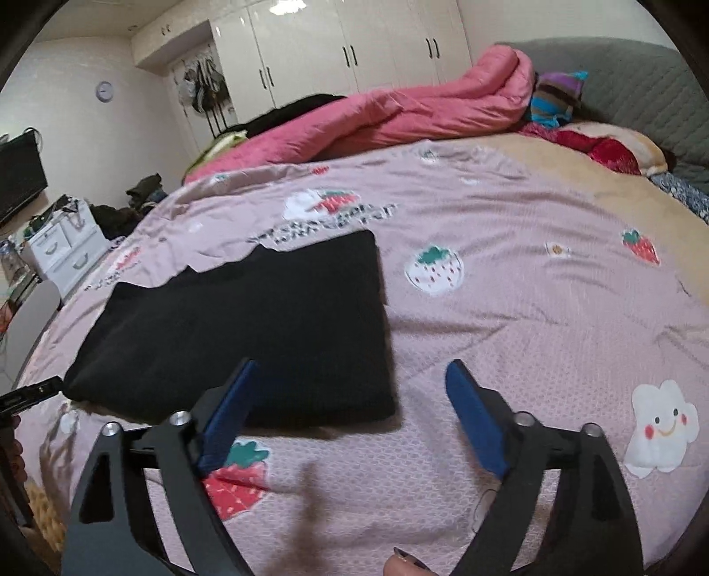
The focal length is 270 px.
extra depth of point (239,445) over point (510,414):
0.083 meters
point (155,158) depth value:
2.079 meters
point (288,419) distance from lens:
0.153 meters
camera range gap point (179,119) over point (280,216):
1.895 meters
point (582,265) depth value:
0.210 meters
